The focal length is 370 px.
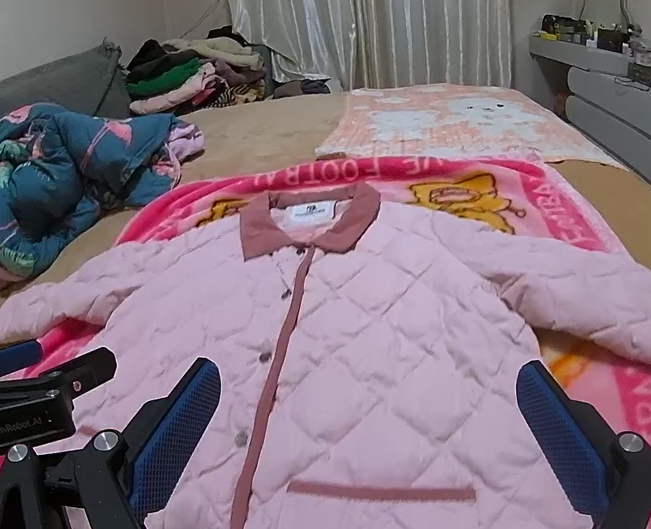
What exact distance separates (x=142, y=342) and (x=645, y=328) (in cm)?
59.1

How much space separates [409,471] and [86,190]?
102.8cm

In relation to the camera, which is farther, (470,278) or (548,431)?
(470,278)

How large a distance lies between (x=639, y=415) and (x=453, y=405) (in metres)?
0.200

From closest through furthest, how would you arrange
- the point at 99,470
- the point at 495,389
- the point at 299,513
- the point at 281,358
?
the point at 99,470 < the point at 299,513 < the point at 495,389 < the point at 281,358

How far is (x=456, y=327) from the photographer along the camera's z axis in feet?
1.157

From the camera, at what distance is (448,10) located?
210.6 centimetres

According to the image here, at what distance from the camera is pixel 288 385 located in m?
0.340

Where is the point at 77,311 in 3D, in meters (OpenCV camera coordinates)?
(-0.388, 0.071, 0.471)

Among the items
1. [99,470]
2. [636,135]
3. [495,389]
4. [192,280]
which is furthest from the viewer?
[636,135]

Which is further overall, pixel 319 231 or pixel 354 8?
pixel 354 8

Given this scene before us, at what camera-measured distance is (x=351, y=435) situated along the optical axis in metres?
0.283

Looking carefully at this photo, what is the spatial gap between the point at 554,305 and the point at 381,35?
2.613 meters

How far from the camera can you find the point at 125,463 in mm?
68

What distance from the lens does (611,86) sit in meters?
1.278

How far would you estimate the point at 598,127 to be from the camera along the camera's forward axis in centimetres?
146.8

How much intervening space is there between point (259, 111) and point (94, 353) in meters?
1.575

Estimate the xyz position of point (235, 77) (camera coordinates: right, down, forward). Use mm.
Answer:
(-628, -1224, 2157)

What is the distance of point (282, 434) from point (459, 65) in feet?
9.362

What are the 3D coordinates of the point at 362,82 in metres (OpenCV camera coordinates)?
(0.250, -1.360, 2.493)

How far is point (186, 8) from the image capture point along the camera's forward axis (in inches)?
90.53

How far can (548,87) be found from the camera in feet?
7.564

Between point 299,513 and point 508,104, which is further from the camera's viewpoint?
point 508,104
